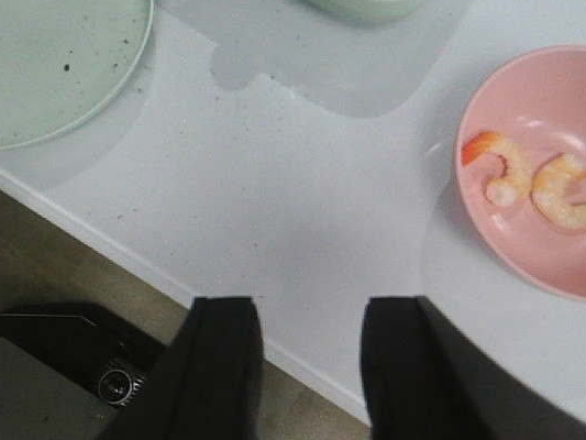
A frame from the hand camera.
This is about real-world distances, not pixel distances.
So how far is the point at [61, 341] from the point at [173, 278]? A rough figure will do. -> 75 centimeters
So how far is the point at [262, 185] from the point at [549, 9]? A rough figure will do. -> 23 centimeters
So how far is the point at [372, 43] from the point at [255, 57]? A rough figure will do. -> 8 centimeters
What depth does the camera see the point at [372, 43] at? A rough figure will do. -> 35 centimeters
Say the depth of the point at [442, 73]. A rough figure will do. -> 35 centimeters
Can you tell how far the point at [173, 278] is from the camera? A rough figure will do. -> 31 centimeters
